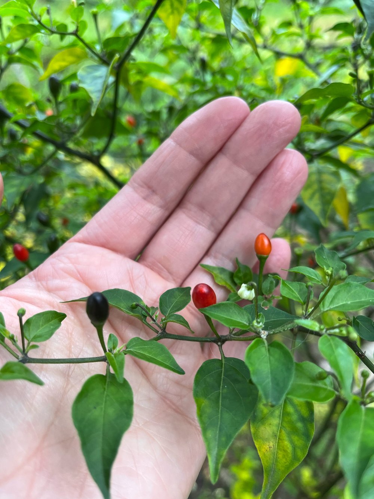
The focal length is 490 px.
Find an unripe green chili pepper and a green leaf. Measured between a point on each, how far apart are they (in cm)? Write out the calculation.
Unripe green chili pepper: pixel (97, 309), depth ≈ 16.8 cm
Green leaf: pixel (222, 405), depth ≈ 17.6 cm
Difference across the image ≈ 5.6 cm
Depth difference = 17.6 - 16.8 = 0.8 cm
Total distance = √(difference across the image² + depth difference²) = √(5.6² + 0.8²) = 5.7 cm
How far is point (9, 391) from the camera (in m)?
0.203
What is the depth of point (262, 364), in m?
0.160
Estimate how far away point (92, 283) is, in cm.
25.8
